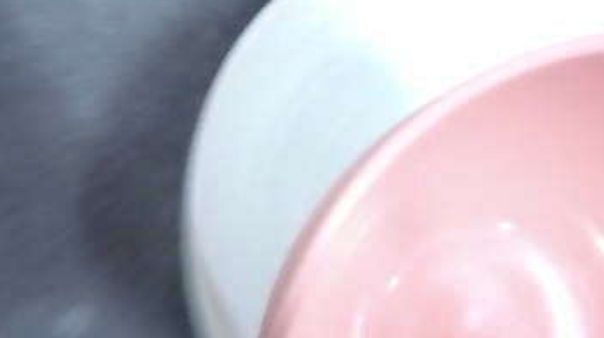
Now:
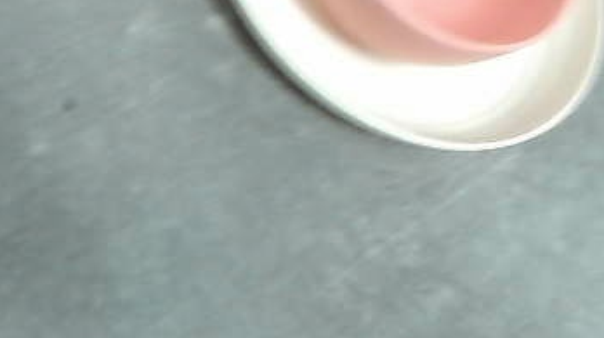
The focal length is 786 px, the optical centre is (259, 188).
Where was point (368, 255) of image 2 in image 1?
out of view
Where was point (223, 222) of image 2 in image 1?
out of view
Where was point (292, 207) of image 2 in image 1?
out of view
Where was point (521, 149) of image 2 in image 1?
out of view
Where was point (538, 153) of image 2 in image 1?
out of view
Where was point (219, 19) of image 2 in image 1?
out of view
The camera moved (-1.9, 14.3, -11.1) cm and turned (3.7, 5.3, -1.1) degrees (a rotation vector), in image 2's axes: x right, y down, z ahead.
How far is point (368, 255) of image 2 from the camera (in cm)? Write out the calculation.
Same point in image 1: out of view, so can't triangulate
Depth by eye ≈ 32.0 cm
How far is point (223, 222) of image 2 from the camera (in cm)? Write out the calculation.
Same point in image 1: out of view, so can't triangulate
Depth by eye ≈ 29.9 cm
